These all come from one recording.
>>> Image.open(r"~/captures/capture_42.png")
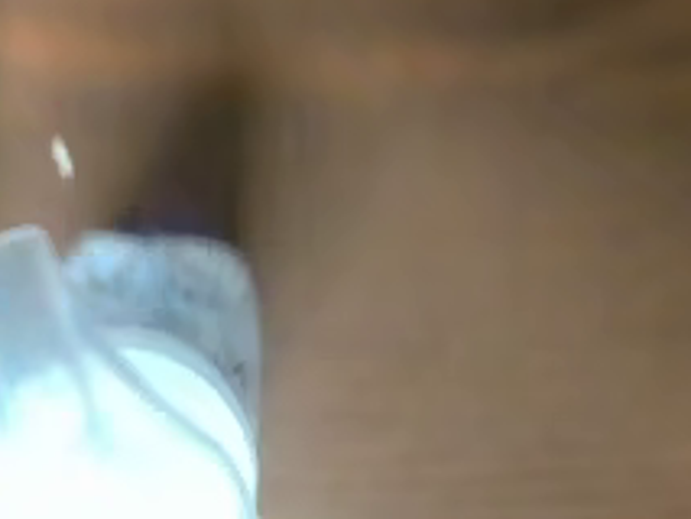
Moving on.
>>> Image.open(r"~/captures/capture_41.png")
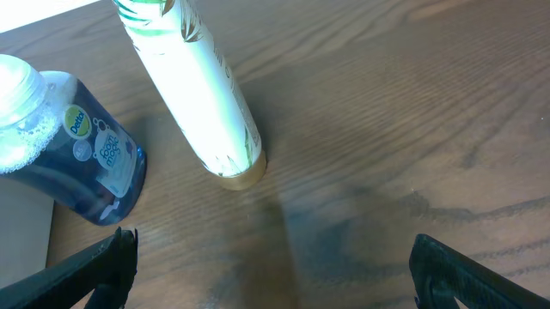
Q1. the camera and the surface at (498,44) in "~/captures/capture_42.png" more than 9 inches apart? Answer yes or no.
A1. yes

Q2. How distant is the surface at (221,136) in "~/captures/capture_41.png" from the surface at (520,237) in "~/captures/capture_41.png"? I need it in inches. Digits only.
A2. 8.0

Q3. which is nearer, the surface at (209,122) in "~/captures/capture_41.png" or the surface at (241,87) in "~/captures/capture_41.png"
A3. surface at (209,122) in "~/captures/capture_41.png"

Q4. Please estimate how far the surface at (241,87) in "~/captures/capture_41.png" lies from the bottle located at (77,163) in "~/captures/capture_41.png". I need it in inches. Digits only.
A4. 6.6

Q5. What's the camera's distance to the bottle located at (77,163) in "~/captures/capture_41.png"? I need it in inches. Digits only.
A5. 7.3

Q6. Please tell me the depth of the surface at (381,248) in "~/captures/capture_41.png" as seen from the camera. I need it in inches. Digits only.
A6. 7.3

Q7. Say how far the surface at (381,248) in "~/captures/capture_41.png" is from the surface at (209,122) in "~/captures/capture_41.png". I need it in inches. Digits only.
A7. 5.5

